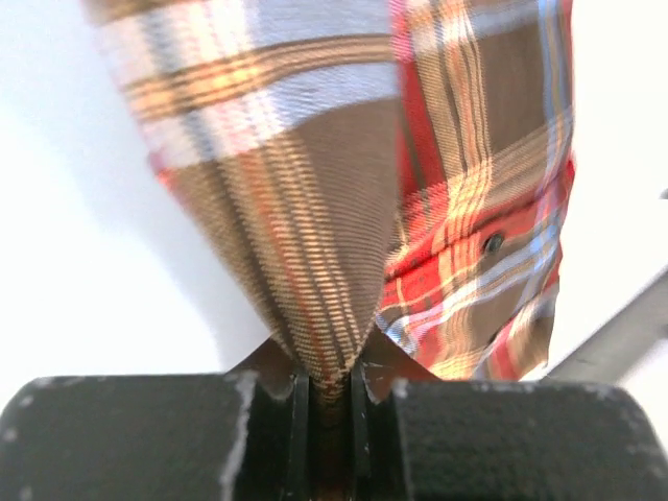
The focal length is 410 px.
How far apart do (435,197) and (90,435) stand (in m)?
0.20

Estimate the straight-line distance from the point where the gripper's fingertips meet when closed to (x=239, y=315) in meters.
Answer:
0.07

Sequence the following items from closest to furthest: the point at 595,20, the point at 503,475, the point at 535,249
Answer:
the point at 503,475 → the point at 595,20 → the point at 535,249

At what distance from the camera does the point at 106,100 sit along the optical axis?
149 mm

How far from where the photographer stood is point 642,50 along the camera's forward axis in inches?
9.74

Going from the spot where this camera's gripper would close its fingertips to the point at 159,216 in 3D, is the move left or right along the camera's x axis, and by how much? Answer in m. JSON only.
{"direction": "left", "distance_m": 0.075}

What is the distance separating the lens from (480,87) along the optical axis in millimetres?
195

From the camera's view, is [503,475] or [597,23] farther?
[597,23]

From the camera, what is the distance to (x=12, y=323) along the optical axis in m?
0.17

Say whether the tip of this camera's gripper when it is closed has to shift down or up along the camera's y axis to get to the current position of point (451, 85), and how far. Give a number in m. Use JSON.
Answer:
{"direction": "up", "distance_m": 0.097}

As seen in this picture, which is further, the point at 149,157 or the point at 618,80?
the point at 618,80

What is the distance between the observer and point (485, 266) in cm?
25.6

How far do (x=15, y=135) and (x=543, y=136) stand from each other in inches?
10.02

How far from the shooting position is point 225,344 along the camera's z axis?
0.685 ft

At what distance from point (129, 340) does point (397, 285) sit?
13.8 cm

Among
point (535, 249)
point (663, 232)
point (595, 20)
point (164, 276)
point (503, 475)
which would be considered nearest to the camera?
point (503, 475)

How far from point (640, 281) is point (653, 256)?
25 mm

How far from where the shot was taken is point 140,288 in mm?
181

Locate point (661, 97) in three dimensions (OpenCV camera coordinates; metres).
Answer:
(0.224, -0.108, 0.272)

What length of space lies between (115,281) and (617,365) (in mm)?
447

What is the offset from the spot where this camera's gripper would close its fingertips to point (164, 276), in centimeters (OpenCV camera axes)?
(-7.7, -0.8, 3.4)

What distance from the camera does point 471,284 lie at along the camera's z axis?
25.6 cm

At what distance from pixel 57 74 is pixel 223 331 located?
0.423 feet

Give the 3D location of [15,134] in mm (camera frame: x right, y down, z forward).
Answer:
(-115, -43, 142)

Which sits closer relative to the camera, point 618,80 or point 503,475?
point 503,475

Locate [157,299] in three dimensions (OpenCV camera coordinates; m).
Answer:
(-0.083, 0.021, 0.185)

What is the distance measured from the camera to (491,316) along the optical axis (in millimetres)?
280
